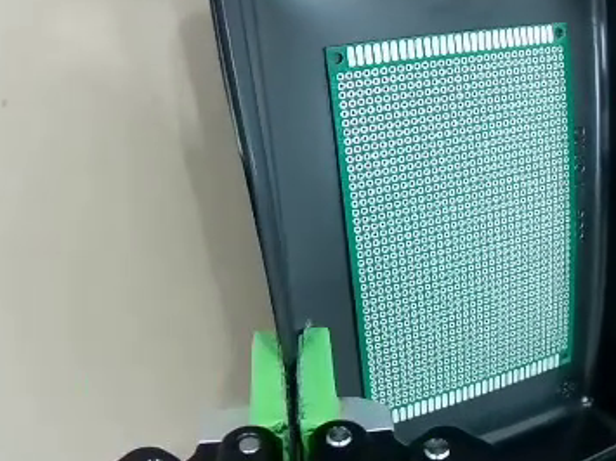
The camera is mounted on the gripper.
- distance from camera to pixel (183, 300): 168 mm
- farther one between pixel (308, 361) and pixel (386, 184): pixel (386, 184)
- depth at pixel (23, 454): 166 mm
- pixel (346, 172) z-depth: 166 mm
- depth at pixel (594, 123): 186 mm
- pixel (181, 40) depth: 150 mm
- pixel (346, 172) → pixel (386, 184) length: 12 mm
